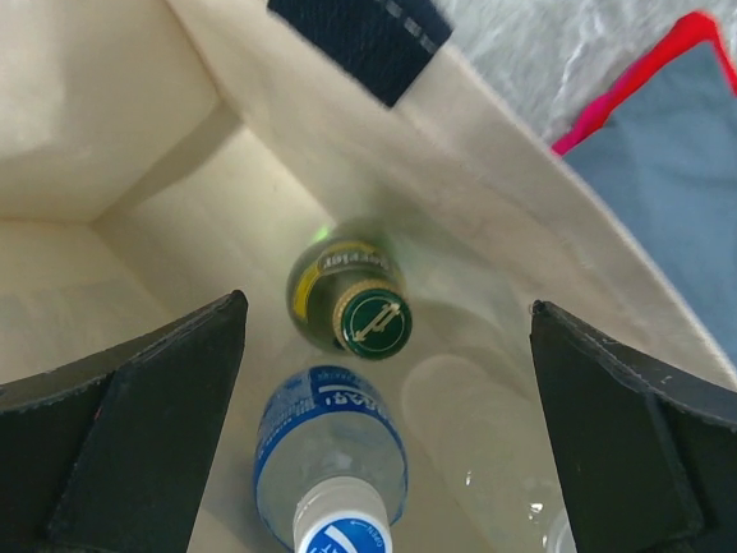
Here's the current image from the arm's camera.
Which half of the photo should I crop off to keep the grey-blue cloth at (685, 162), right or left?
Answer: left
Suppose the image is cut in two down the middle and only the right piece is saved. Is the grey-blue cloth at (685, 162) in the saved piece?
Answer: yes
